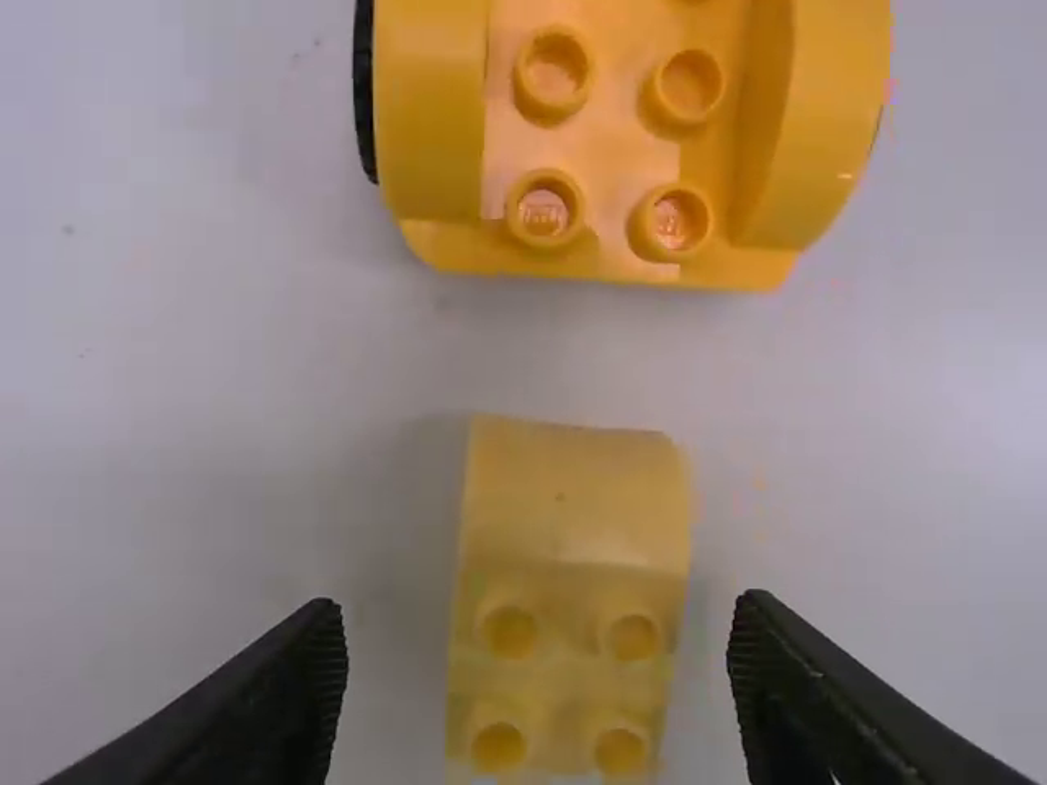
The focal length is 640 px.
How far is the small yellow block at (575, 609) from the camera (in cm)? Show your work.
Physical size ≈ 3.0 cm
Edges: (454, 598), (682, 619)
Apparent size = sqrt((682 - 454)^2 + (619 - 598)^2) = 229 px
Distance = focal length * physical size / apparent size = 640 * 3.0 / 229 = 8.4 cm
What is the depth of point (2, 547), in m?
0.10
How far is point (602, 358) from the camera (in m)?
0.10
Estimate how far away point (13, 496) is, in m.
0.10
